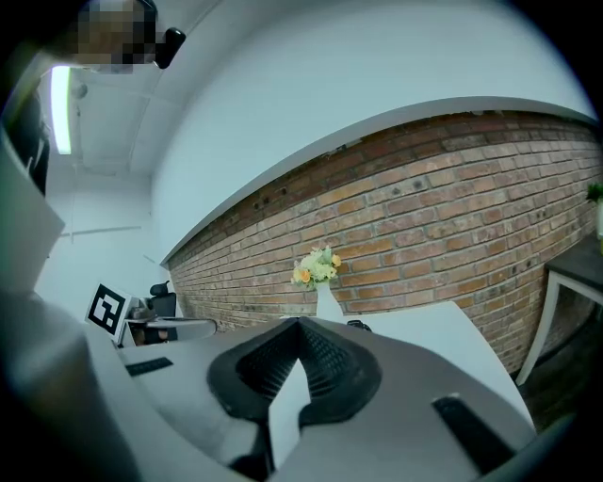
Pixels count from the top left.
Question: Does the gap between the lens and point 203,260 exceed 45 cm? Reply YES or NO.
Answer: YES

